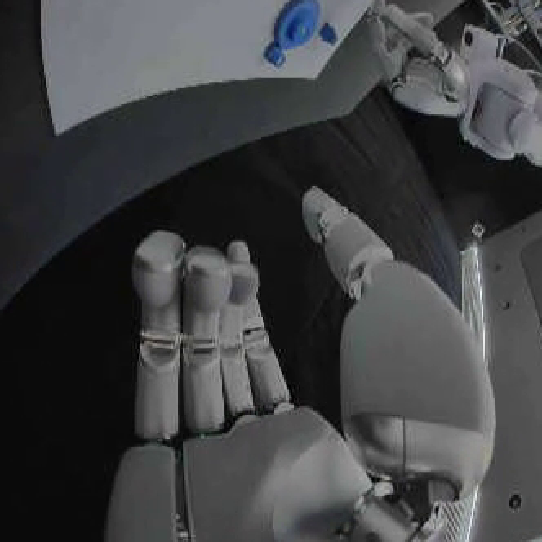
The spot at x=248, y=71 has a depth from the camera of 22.9 centimetres.
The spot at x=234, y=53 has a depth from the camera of 18.9 centimetres.
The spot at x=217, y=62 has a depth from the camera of 18.7 centimetres.
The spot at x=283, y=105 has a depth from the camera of 37.8 centimetres.
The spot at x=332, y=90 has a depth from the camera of 46.3 centimetres.
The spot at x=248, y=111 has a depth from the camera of 31.8 centimetres.
